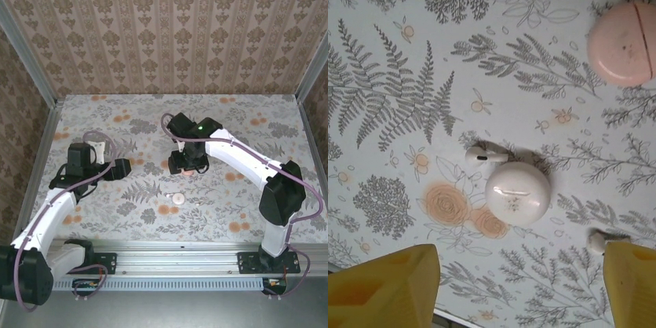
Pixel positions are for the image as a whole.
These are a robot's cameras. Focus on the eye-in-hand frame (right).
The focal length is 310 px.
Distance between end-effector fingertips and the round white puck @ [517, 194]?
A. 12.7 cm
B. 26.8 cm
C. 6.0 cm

A.

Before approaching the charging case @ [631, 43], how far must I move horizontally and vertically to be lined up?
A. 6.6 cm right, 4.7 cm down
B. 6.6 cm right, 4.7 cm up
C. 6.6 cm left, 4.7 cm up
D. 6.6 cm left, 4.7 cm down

B.

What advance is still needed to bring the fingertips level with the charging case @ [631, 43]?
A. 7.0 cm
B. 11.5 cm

B.

